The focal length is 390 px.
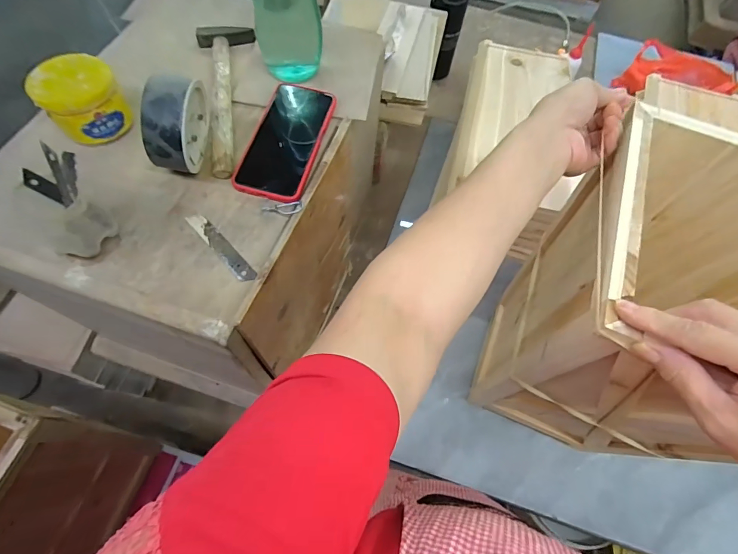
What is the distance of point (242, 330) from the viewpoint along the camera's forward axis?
14.59 inches

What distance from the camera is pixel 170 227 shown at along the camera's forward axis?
40.3cm

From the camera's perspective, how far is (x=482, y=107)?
0.765m

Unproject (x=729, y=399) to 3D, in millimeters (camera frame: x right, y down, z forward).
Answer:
(222, 75, 237)

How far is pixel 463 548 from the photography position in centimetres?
21.6

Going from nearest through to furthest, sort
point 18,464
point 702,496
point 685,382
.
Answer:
point 685,382, point 18,464, point 702,496

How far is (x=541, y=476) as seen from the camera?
2.124 ft

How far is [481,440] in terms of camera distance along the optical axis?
2.155 ft

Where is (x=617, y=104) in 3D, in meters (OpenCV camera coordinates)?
(0.235, -0.164, 0.364)

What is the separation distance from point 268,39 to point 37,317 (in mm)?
706

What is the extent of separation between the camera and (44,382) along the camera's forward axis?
125.7cm

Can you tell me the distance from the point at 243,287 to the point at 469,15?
3.912 ft

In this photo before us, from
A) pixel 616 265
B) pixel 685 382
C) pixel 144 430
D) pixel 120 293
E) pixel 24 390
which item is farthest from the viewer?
pixel 24 390

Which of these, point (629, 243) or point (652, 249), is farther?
point (652, 249)

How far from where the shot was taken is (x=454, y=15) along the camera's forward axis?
3.005ft

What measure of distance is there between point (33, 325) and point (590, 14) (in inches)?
108.66

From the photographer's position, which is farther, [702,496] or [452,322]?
[702,496]

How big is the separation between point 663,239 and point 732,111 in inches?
21.73

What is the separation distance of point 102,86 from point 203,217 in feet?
0.572

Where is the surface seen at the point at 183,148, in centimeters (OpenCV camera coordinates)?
(-18.5, -12.8, 38.3)

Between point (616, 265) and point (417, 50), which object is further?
point (417, 50)

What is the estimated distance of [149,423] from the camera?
3.551ft

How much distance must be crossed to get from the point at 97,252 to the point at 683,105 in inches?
41.02
